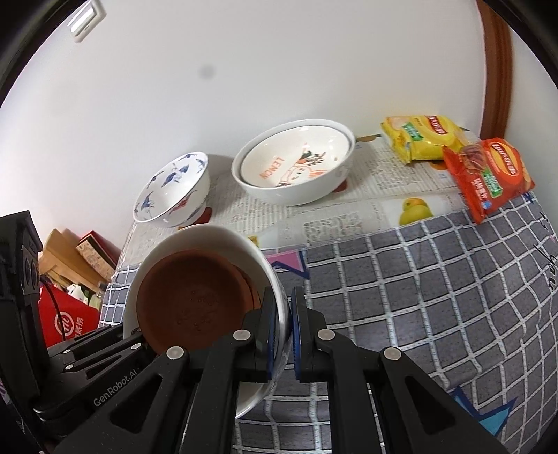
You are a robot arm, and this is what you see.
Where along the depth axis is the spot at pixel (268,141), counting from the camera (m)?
Somewhere near 0.377 m.
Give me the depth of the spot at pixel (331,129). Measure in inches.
Around 13.1 in.
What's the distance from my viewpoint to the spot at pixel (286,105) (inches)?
I'd estimate 13.8 in.
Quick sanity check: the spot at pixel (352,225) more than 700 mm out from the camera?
no
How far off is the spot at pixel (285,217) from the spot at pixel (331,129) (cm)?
It's about 17.7 cm.
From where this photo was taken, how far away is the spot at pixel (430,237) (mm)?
Somewhere near 228 mm.
